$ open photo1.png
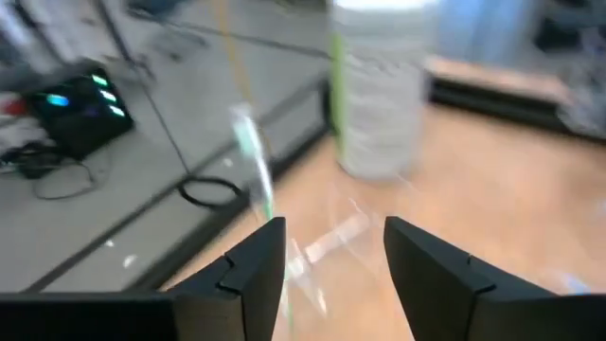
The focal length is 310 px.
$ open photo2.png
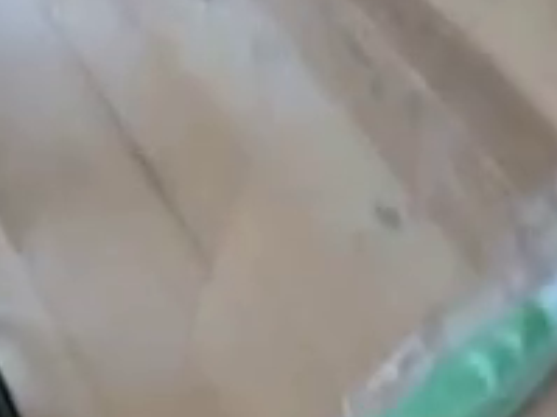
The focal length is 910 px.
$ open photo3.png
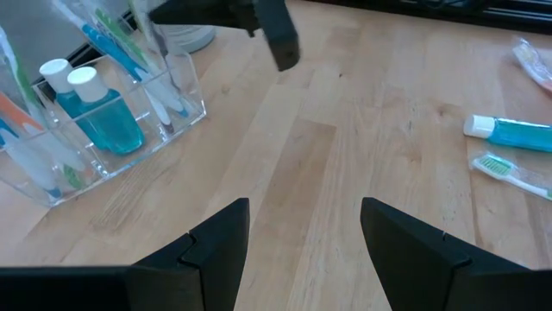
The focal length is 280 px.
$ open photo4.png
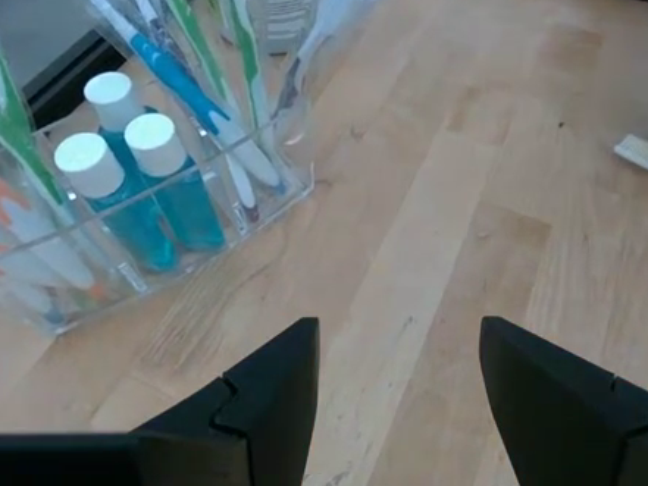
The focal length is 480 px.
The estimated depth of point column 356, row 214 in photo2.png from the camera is 14.3cm.
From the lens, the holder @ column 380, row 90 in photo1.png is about 31.5cm away.
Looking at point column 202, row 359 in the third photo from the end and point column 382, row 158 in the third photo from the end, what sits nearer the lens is point column 382, row 158 in the third photo from the end.
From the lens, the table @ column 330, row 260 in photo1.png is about 32.4cm away.
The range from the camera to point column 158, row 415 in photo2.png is 20.3cm.
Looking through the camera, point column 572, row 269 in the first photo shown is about 29.0cm away.
